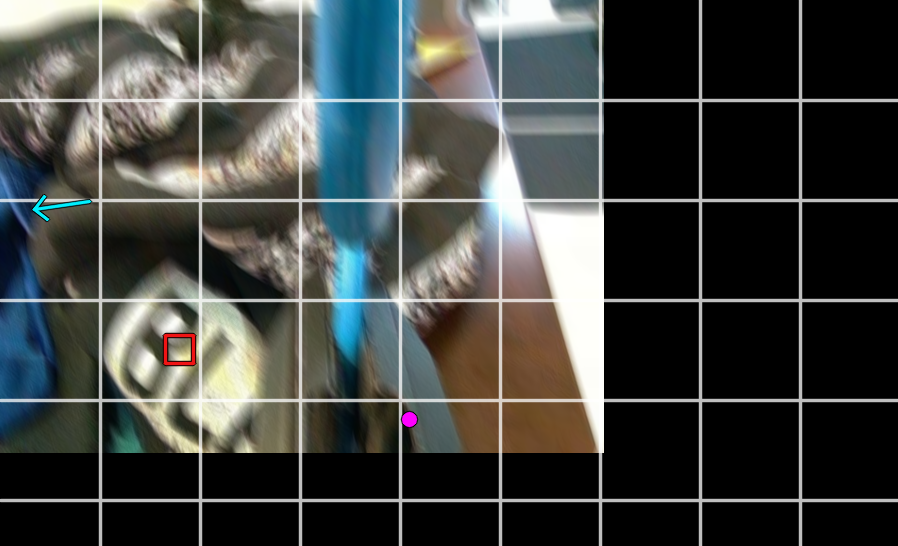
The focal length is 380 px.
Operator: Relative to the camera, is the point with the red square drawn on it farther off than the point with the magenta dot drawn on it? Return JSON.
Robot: {"estimate": true}
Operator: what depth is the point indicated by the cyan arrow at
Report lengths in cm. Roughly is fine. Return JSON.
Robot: {"estimate_cm": 20}
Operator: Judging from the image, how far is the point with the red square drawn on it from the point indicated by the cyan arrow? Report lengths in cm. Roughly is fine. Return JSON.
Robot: {"estimate_cm": 13}
